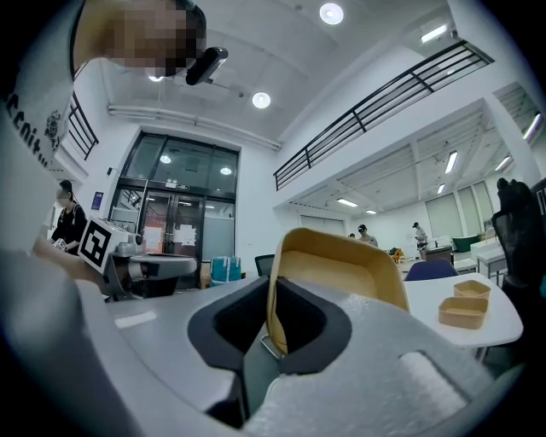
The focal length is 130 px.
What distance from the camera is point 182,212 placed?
3.05 m

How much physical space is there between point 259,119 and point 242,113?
1.975 feet

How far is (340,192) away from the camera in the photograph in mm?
3573

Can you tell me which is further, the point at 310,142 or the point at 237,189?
the point at 237,189

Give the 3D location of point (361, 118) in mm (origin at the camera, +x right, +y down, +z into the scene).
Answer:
(1734, -1895, 1882)

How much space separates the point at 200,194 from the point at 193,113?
2.81 meters

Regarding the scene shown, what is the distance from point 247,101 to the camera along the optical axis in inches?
126.62

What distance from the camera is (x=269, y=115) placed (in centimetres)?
373.0

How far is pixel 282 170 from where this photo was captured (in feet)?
13.63

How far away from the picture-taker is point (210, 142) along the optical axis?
380.8cm

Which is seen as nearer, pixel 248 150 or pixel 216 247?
pixel 216 247

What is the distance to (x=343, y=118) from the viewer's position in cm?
219.0

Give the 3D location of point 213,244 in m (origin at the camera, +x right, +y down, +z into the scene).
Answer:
(-1.615, 0.809, 3.332)

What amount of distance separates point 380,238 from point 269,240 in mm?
5310

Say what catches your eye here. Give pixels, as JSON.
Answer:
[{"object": "container", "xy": [341, 268]}]

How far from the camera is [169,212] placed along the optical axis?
287.0 centimetres

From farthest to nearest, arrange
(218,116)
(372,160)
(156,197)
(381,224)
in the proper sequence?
(381,224)
(218,116)
(156,197)
(372,160)

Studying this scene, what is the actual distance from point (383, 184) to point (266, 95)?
409.5 centimetres
